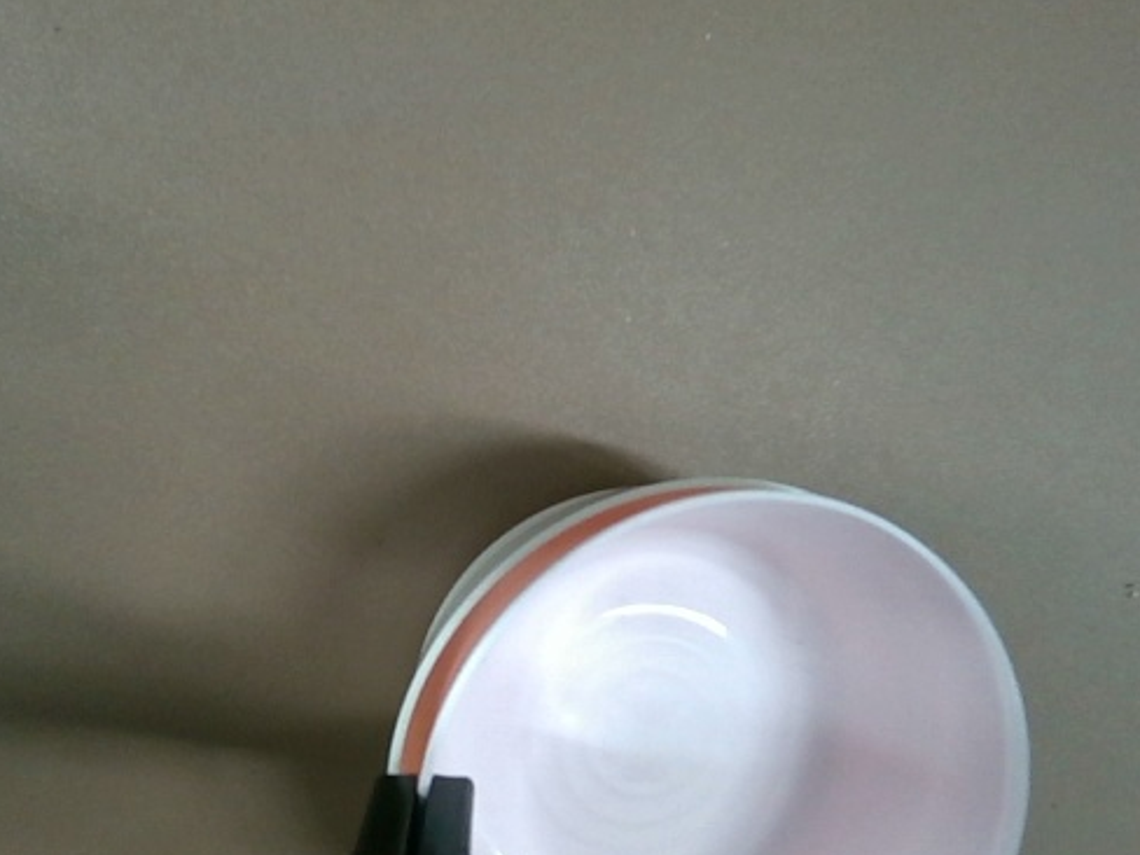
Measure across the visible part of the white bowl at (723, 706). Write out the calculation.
Actual span ≈ 11.9 cm
Edge pixels: (442, 616), (1021, 827)
Span in pixels = √((1021 − 442)² + (827 − 616)²) = 616 px
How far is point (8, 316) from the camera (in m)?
0.172
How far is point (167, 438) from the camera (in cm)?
18.2
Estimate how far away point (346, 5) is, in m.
0.171
